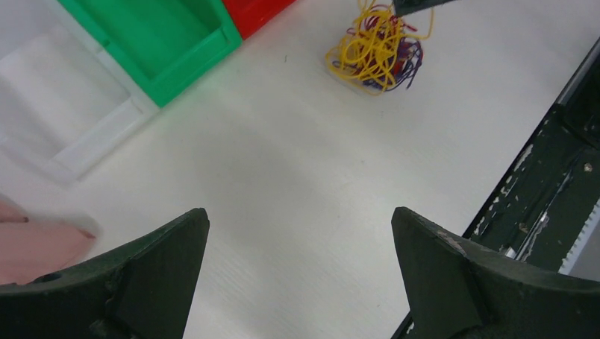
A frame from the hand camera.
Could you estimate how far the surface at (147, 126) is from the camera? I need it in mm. About 366 mm.
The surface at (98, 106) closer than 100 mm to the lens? No.
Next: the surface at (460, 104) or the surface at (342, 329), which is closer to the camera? The surface at (342, 329).
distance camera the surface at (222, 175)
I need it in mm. About 367 mm.
